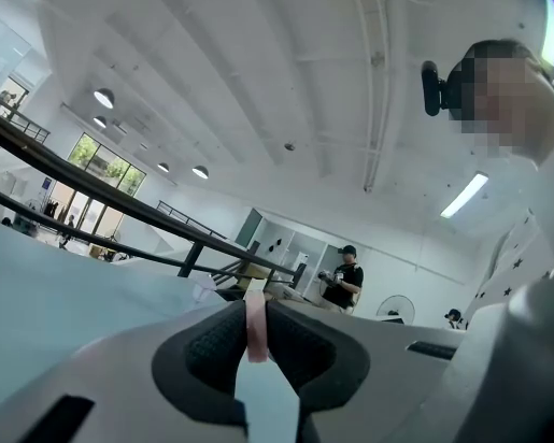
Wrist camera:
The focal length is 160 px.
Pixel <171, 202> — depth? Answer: 6.35 m
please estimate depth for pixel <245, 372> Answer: 0.37 m
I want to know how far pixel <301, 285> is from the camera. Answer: 5.29 m
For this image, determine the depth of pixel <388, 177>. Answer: 3.10 m
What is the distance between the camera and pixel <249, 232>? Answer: 5.50 m
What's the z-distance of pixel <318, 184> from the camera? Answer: 4.37 m
